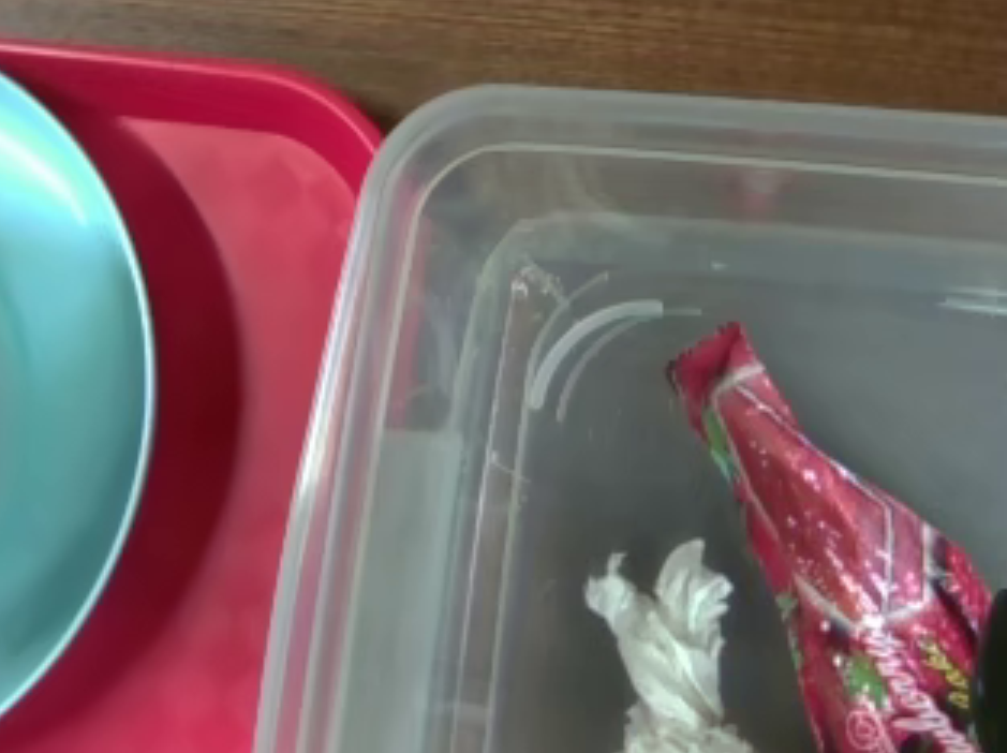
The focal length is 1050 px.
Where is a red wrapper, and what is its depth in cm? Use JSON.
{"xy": [879, 590], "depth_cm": 20.8}
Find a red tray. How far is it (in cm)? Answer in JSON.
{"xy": [230, 146], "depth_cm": 26.4}
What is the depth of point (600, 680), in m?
0.233
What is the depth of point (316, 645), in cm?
14.3
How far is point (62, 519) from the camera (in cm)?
25.0
